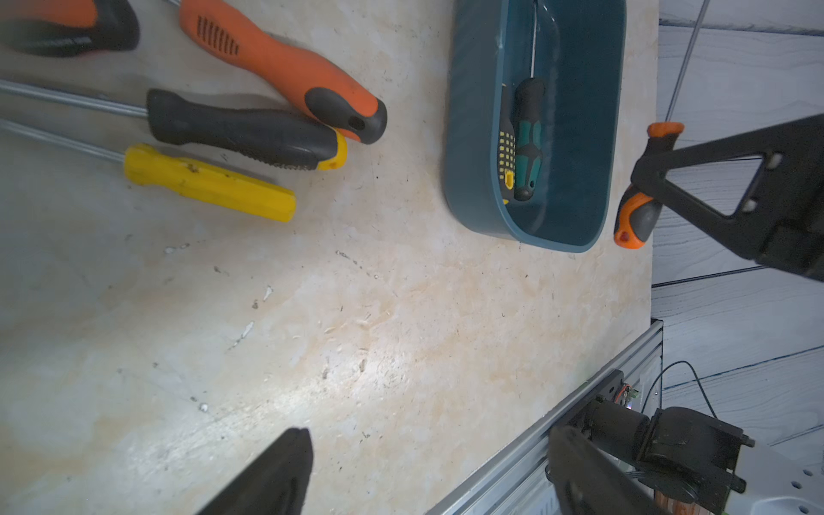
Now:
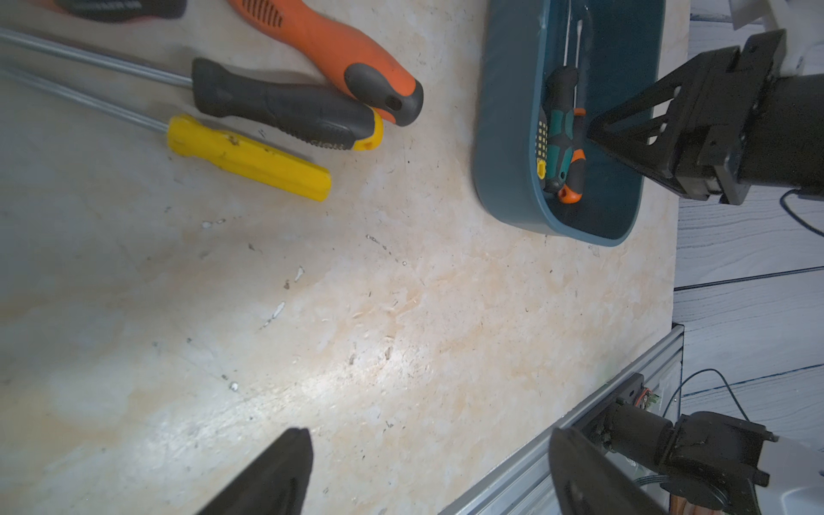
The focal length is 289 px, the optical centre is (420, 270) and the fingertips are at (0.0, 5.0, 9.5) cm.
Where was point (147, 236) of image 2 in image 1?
[108, 264]
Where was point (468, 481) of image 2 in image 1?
[449, 485]
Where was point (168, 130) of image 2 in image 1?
[125, 160]
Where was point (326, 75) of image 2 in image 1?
[288, 98]
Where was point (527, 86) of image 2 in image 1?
[488, 101]
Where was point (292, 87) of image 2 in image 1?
[252, 112]
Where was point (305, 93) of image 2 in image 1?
[264, 119]
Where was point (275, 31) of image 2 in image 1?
[233, 59]
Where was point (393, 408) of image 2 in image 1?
[369, 419]
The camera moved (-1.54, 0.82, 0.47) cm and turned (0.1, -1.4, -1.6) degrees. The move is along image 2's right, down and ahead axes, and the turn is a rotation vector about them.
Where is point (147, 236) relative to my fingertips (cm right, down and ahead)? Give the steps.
Match in image 1: (108, 264)
Lens distortion: small
Without the rotation = (108, 264) rotated by (-0.1, 1.4, 1.6) degrees = (123, 256)
Parallax in x = 123 − 147 = -24 px
Pixels from centre = 123 − 420 = -297 px
Depth = (focal length × move right − pixels from centre × move ahead) ÷ parallax = (289 × (-1.54) − (-297) × 0.47) ÷ (-24) = (-445.06 − (-139.59)) ÷ (-24) = -305.47 ÷ (-24) = 12.7 cm
Right of the camera = (x − centre x) × depth ÷ focal length = (147 − 420) × 12.7 ÷ 289 = -12.0 cm
Down from the camera = (y − centre y) × depth ÷ focal length = (236 − 270) × 12.7 ÷ 289 = -1.5 cm
From the fingertips = (right, down, depth) − fingertips = (-12.0, -1.5, 12.7) − (0.0, 5.0, 9.5) = (-12.0, -6.5, 3.2) cm
If I closed now, would that point be between the fingertips? no
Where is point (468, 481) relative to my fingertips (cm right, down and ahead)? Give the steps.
Match in image 1: (449, 485)
Lens distortion: small
Without the rotation = (449, 485) rotated by (-0.1, 1.4, 1.6) degrees = (450, 487)
Parallax in x = 450 − 468 = -18 px
Pixels from centre = 450 − 420 = 30 px
Depth = (focal length × move right − pixels from centre × move ahead) ÷ parallax = (289 × (-1.54) − 30 × 0.47) ÷ (-18) = (-445.06 − 14.1) ÷ (-18) = -459.16 ÷ (-18) = 25.5 cm
Right of the camera ≈ 4.3 cm
Down from the camera ≈ 17.4 cm
From the fingertips = (right, down, depth) − fingertips = (4.3, 17.4, 25.5) − (0.0, 5.0, 9.5) = (4.3, 12.4, 16.0) cm
If I closed now, would that point be between the fingertips? no
